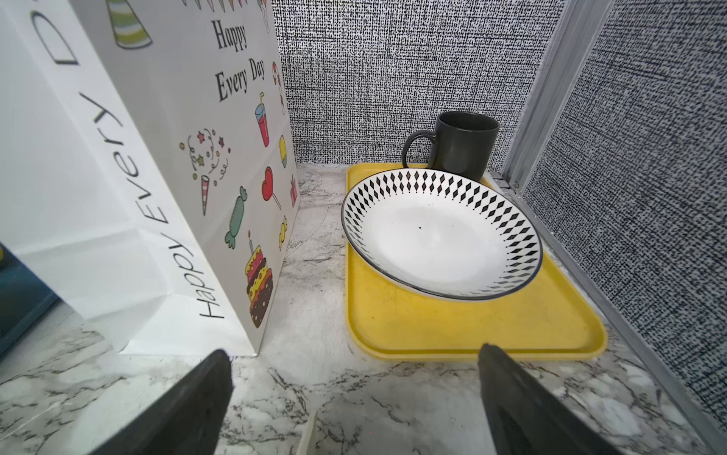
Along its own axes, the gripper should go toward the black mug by 13.9 cm to the right and 3.2 cm up.
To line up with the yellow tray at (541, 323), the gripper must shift right.
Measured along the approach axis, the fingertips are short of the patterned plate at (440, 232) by 20.6 cm.
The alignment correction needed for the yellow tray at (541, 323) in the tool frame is 16.4 cm to the right and 8.7 cm down.
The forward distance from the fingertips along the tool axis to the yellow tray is 10.2 cm.
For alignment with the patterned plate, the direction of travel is right.
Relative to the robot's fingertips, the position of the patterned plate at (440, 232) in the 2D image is higher.
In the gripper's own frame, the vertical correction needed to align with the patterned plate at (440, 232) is 6.1 cm down.
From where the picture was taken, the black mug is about 33.1 cm away.
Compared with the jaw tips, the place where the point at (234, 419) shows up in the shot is lower.
